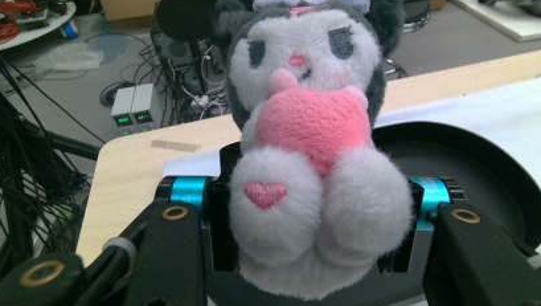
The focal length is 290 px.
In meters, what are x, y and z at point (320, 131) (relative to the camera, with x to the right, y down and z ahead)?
(0.011, -0.005, 0.062)

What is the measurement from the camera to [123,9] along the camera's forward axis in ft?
6.750

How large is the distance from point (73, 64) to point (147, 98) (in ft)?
3.218

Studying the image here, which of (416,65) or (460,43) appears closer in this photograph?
(416,65)

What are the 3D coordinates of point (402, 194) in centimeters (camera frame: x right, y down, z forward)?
(2.8, 0.9, 6.0)

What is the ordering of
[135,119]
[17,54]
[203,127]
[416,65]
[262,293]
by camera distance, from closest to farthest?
[262,293], [203,127], [135,119], [416,65], [17,54]

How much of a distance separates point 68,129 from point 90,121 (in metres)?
0.124

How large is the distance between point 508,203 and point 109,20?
8.313 feet

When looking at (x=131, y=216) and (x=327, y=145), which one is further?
(x=131, y=216)

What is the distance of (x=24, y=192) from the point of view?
2.927 feet

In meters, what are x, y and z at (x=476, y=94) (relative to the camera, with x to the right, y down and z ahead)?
(0.274, -0.077, 0.374)

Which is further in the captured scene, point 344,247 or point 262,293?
point 262,293

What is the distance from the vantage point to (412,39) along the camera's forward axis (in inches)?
73.97

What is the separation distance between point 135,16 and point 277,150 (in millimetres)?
2470

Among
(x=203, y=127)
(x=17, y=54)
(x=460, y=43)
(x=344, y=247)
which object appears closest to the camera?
(x=344, y=247)

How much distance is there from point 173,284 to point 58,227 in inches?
46.35

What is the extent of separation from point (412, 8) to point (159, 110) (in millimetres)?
1151

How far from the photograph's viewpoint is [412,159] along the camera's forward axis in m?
0.306

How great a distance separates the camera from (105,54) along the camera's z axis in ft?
6.428

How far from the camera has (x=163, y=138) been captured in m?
0.388

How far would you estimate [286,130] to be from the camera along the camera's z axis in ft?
0.206

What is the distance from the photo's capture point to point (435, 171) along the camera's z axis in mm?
294

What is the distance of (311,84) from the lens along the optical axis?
2.88 inches
